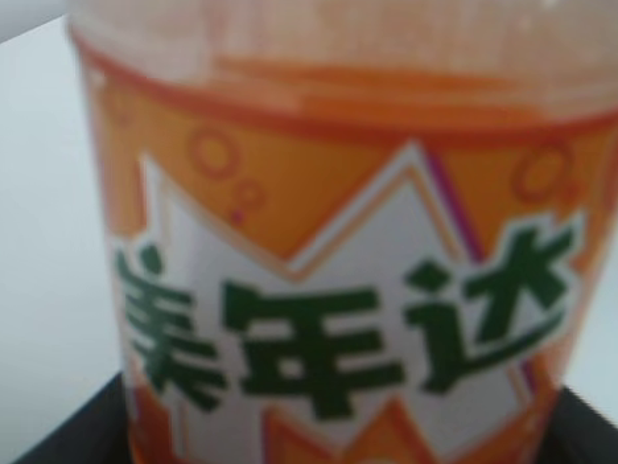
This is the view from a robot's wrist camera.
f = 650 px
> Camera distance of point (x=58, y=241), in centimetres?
About 26.5 centimetres.
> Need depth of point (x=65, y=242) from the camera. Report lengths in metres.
I'd estimate 0.264 metres.
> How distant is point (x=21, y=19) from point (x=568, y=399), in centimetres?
~47.7 centimetres
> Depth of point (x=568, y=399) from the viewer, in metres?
Approximately 0.098 metres.
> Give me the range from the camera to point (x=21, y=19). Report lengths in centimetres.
Point (x=21, y=19) sits about 46.7 centimetres away.
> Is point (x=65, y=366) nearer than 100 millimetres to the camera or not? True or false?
false
